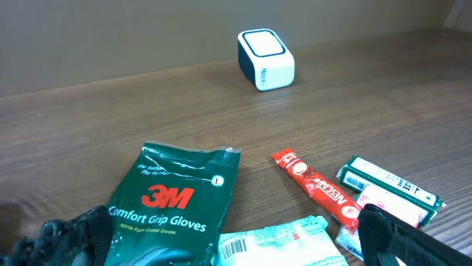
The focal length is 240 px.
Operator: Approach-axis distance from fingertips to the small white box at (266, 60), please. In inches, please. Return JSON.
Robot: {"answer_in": 16.0}
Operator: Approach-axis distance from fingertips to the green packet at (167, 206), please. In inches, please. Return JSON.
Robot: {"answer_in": 4.8}
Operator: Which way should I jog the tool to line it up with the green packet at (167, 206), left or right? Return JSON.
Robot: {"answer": "left"}
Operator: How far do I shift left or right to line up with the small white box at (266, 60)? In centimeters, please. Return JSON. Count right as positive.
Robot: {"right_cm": 5.7}
